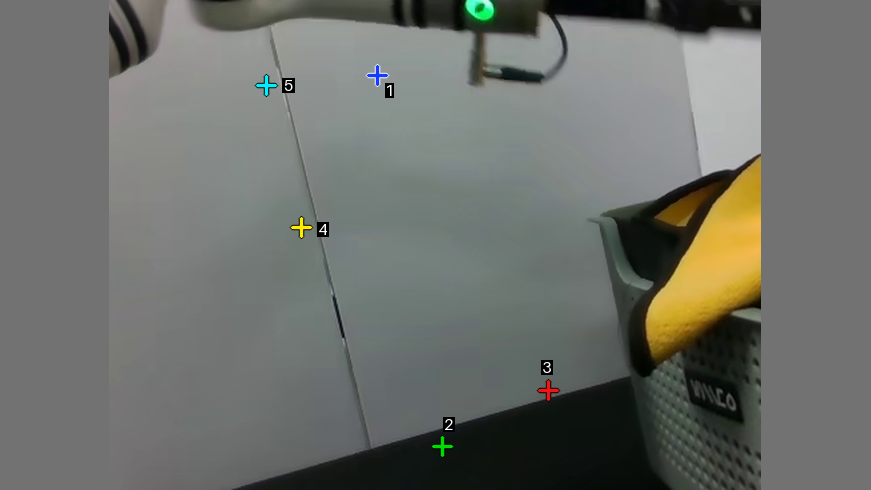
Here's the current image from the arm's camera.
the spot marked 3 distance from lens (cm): 80.3
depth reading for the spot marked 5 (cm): 73.8
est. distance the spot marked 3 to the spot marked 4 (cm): 29.3
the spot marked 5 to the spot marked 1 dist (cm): 10.1
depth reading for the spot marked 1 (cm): 75.8
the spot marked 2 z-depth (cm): 70.0
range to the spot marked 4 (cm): 75.4
